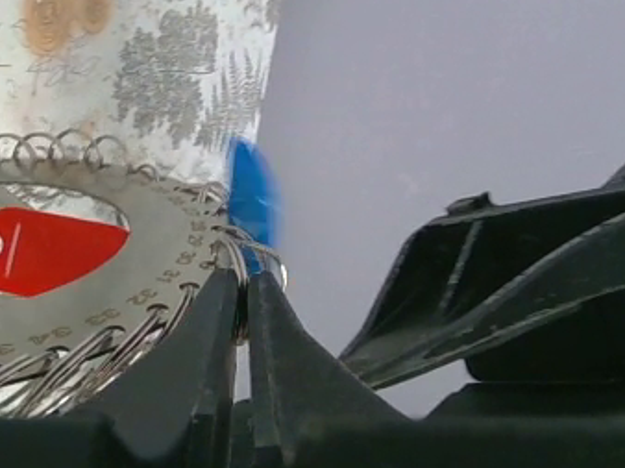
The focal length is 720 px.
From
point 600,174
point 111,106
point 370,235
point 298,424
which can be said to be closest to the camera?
point 298,424

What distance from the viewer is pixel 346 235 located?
78.7 cm

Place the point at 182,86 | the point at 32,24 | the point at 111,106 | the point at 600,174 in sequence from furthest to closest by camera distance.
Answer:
the point at 600,174
the point at 182,86
the point at 111,106
the point at 32,24

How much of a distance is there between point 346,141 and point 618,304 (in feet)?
1.86

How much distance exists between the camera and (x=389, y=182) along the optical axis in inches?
30.12

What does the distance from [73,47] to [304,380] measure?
0.32m

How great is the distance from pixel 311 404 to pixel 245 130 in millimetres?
604

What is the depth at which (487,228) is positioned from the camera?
0.769 feet

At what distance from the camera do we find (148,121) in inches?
18.39

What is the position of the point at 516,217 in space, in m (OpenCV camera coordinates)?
(0.063, -0.005, 0.230)

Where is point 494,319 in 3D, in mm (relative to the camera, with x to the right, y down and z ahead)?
(48, 22, 198)

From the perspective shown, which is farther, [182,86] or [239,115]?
[239,115]

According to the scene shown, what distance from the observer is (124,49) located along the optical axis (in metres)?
0.41

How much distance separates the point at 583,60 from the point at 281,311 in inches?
26.22

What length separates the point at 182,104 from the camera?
51.5 cm

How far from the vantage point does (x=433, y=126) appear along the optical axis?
2.440 feet

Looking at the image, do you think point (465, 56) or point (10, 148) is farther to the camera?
point (465, 56)

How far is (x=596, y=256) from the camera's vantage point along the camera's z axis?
19.5 centimetres

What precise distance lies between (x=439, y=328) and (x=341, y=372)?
0.385 feet

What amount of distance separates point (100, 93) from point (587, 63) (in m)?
0.50

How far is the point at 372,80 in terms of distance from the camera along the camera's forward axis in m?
0.75

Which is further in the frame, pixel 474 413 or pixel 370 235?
pixel 370 235

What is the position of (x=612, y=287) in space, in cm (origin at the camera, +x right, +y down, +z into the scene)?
(7.8, 1.4, 19.4)
